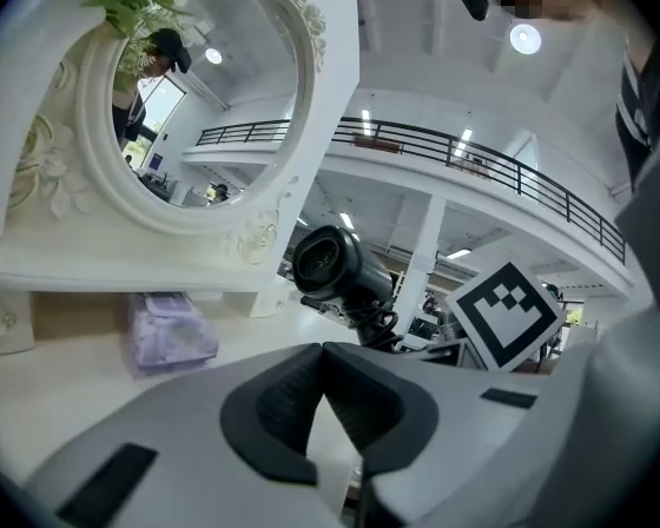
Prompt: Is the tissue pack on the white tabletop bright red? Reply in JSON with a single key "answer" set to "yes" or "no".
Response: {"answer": "no"}

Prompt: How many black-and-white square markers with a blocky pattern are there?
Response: There is one black-and-white square marker.

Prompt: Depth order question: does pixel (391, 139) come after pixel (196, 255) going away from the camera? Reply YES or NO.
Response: YES

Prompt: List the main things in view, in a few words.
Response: mirror, purple packet, black device with a cord, black-and-white marker, balcony railing, gripper

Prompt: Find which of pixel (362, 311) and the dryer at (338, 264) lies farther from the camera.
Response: pixel (362, 311)

